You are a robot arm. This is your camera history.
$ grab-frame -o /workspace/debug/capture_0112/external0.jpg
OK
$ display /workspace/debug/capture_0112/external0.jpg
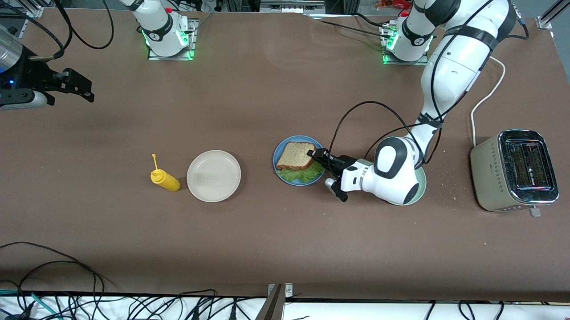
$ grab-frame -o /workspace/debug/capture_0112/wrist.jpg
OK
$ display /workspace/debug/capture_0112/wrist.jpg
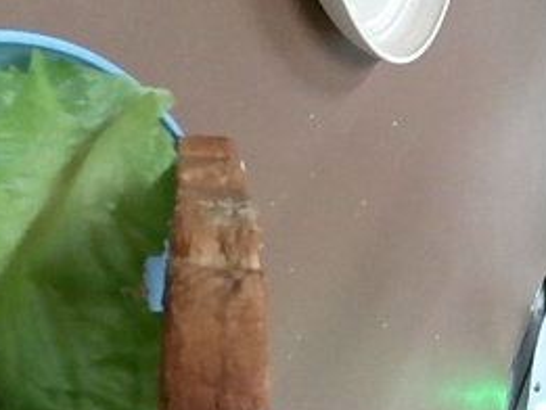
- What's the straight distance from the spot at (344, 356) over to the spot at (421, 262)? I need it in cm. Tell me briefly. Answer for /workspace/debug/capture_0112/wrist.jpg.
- Just about 13.1 centimetres.
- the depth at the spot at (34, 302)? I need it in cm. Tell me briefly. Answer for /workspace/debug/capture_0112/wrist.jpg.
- About 20.2 centimetres.
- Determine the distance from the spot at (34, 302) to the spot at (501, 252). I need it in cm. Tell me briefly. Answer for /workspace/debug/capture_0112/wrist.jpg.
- Looks like 62.7 centimetres.
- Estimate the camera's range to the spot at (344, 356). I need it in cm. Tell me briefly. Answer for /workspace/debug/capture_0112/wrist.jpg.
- 46.0 centimetres from the camera.
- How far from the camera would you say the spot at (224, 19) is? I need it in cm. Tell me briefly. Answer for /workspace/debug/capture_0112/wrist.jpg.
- The camera is 33.6 centimetres from the spot at (224, 19).
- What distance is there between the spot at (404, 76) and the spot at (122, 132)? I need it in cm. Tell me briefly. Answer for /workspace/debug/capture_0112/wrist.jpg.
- Close to 31.0 centimetres.
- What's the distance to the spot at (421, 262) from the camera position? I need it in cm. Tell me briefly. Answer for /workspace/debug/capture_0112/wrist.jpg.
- The camera is 56.5 centimetres from the spot at (421, 262).
